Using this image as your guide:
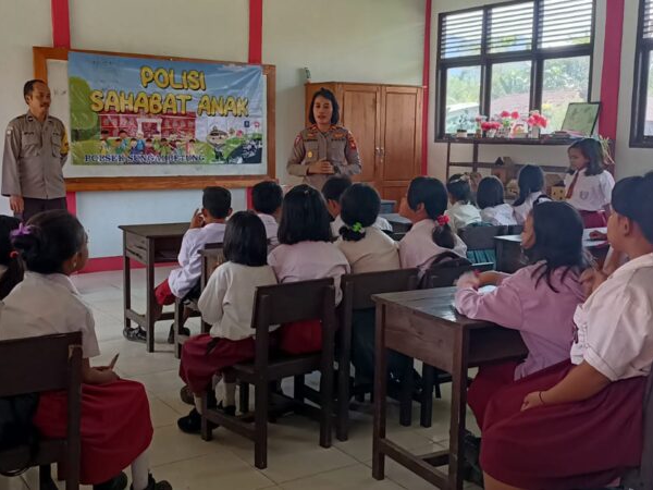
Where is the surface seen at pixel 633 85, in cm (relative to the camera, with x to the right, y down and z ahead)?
(279, -145, 697)

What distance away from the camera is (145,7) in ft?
22.3

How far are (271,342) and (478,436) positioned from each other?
0.89 meters

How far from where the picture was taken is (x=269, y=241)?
3728mm

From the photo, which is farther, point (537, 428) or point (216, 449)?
point (216, 449)

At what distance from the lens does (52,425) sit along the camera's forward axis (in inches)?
80.4

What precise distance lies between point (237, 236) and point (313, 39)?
546 cm

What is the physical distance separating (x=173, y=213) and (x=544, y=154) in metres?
3.73

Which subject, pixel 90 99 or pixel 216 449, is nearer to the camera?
pixel 216 449

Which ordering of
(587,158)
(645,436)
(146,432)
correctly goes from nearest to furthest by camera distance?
1. (645,436)
2. (146,432)
3. (587,158)

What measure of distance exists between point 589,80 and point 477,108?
145cm

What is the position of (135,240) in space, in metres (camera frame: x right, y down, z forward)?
(-1.13, -0.03, 4.49)

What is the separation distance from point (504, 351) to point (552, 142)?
513 centimetres

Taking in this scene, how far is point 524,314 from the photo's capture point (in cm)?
227

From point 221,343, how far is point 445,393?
1353 millimetres

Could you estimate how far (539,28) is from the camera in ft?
25.6

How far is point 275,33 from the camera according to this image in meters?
7.66

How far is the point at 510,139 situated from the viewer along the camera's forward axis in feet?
24.8

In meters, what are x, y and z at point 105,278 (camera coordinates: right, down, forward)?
(-1.90, 0.29, 6.50)

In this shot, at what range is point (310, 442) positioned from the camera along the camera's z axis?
10.1ft

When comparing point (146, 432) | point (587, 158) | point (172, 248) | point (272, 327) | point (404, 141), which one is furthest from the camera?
point (404, 141)

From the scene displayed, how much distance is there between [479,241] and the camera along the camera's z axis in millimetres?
4503
